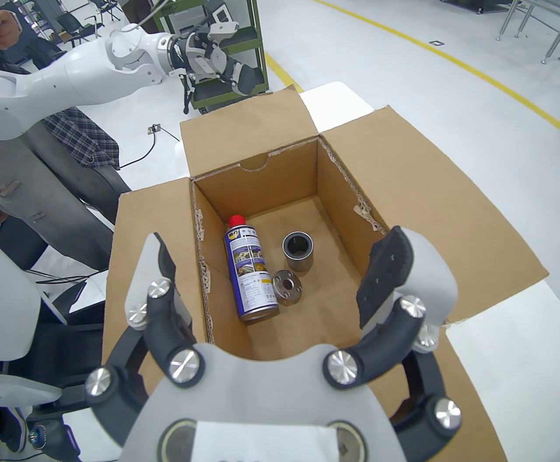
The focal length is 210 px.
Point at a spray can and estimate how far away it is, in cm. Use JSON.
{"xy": [253, 291], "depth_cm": 32.7}
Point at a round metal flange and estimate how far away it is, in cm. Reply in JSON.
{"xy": [286, 284], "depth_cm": 36.1}
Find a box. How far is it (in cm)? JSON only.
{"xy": [259, 159], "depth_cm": 35.5}
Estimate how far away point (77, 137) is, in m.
0.610
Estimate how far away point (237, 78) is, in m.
0.414
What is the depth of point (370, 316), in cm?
8.0
